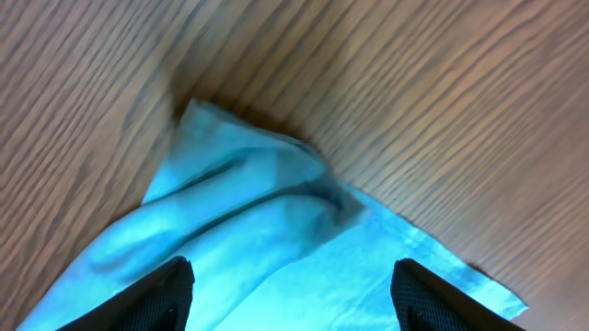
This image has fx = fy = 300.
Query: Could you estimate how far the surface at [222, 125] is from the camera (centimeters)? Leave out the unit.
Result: 16.4
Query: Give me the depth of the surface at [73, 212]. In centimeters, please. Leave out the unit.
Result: 18.0
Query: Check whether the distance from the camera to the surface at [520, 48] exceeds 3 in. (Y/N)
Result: Y
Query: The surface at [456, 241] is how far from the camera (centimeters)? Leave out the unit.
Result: 24.0
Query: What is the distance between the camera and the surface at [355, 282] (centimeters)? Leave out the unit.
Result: 23.9
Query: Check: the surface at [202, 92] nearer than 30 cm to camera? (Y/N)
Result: Y
